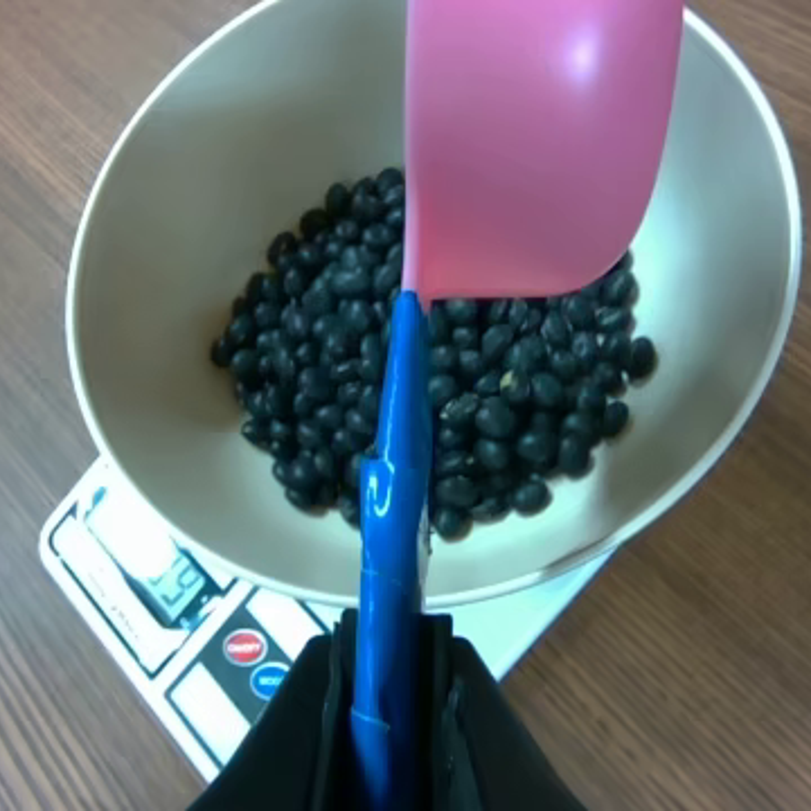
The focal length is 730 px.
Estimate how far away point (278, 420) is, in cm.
21.6
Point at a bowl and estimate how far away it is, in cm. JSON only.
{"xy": [269, 122], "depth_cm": 21.9}
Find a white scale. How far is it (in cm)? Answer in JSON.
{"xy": [203, 634], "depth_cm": 23.5}
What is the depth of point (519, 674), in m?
0.226
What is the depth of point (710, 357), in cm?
17.3
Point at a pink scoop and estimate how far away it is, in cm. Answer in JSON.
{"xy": [539, 75], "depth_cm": 10.1}
